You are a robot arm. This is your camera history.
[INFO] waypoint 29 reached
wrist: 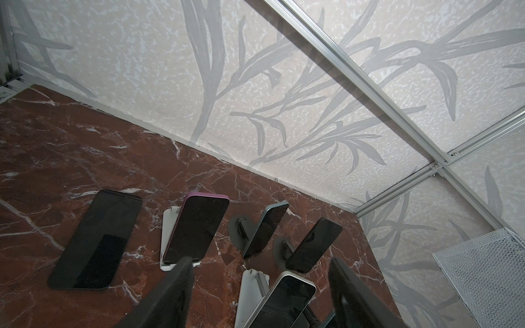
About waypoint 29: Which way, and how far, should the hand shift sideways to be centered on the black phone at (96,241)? Left by 25.5 centimetres
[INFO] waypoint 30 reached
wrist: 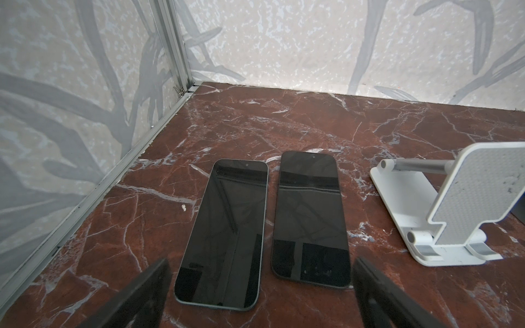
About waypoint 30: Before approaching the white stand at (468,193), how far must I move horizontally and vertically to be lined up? Right by 15.9 centimetres, up by 0.6 centimetres
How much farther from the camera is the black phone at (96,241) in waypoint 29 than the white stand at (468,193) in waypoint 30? 14.7 centimetres
